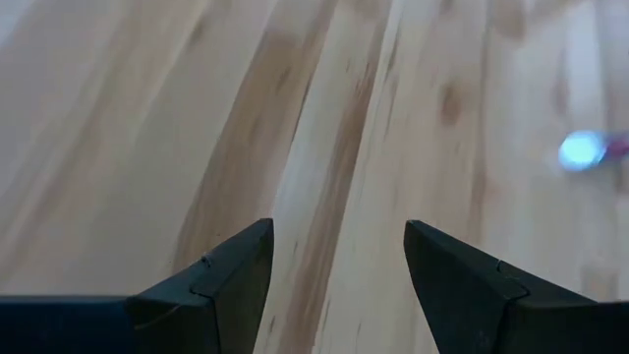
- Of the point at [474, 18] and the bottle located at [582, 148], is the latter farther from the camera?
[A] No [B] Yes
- A
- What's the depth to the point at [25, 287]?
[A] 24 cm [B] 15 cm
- B
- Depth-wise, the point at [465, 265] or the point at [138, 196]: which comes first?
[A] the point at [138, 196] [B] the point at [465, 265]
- B
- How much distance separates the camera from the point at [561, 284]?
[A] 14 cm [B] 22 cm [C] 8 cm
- B
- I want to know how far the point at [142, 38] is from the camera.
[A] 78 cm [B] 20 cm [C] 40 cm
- B
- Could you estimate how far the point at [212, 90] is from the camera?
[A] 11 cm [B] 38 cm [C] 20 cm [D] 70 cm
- C
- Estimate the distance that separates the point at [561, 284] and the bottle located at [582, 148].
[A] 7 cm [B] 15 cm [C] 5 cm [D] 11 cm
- D
